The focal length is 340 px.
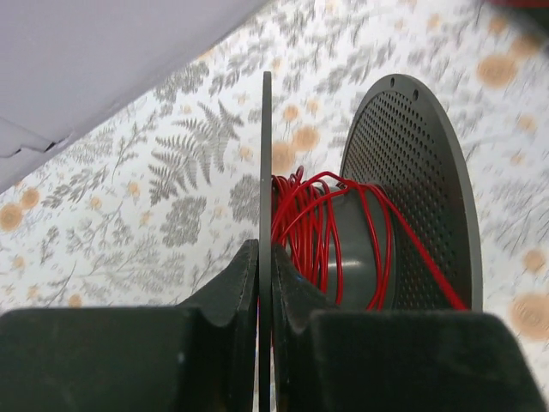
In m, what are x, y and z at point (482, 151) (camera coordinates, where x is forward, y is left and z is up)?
(0.363, -0.234, 0.063)

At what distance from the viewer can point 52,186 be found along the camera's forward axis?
46.3 centimetres

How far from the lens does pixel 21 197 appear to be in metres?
0.47

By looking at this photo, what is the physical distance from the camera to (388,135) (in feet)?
0.54

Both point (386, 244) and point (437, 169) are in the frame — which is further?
point (386, 244)

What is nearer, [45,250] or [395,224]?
[395,224]

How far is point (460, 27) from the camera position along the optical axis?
0.39 metres

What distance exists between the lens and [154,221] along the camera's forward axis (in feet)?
1.40

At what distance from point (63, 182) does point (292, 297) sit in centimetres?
47.7

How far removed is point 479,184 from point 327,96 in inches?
7.73

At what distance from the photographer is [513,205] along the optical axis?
13.78 inches

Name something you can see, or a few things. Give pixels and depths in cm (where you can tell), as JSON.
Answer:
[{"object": "red wire", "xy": [319, 225]}, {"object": "hub", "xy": [352, 245], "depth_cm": 15.7}, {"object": "floral table", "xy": [172, 197], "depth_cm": 42.6}, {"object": "dark spool", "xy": [412, 190], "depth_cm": 14.0}]

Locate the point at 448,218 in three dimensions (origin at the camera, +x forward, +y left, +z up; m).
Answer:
(0.114, -0.062, -0.003)

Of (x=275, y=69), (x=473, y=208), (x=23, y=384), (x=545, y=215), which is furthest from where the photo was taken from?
(x=275, y=69)

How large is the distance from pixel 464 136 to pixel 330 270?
305mm

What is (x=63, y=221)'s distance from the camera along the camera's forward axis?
45.3 centimetres

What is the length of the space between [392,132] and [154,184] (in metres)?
0.34

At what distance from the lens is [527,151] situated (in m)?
0.35
